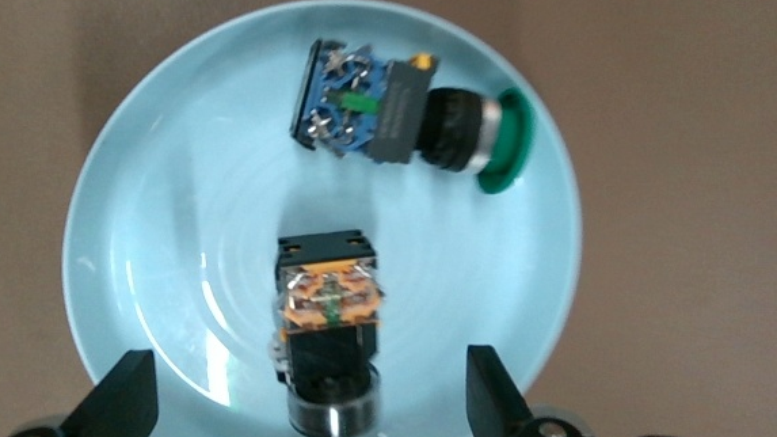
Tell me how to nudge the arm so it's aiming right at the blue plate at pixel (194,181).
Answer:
Left: 4.4 centimeters, then up: 5.2 centimeters.
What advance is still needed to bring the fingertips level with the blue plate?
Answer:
2.9 centimeters.
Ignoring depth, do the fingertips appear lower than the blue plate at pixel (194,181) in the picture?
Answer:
Yes.
